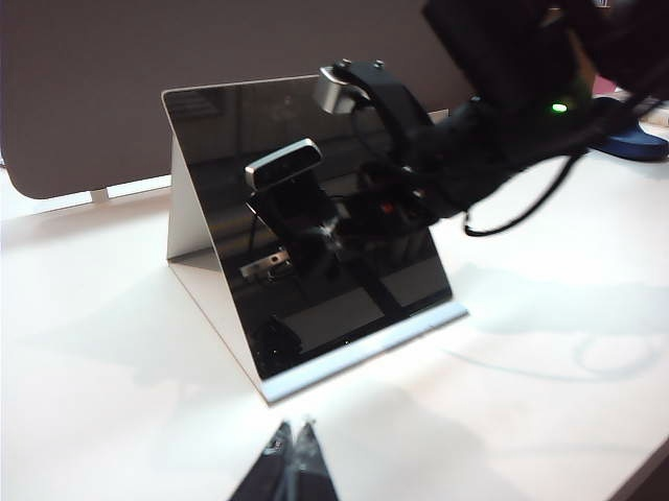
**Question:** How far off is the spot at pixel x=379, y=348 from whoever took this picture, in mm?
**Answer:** Depth: 386 mm.

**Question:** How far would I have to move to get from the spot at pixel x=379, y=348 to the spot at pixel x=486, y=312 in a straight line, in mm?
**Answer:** Just about 111 mm.

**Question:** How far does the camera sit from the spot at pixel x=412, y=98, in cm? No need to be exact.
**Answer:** That's 33 cm.

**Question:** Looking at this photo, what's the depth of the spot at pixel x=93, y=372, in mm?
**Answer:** Its depth is about 369 mm.

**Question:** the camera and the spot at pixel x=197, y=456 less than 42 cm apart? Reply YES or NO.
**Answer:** YES

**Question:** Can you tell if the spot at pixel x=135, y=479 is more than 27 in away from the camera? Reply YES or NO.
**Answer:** NO

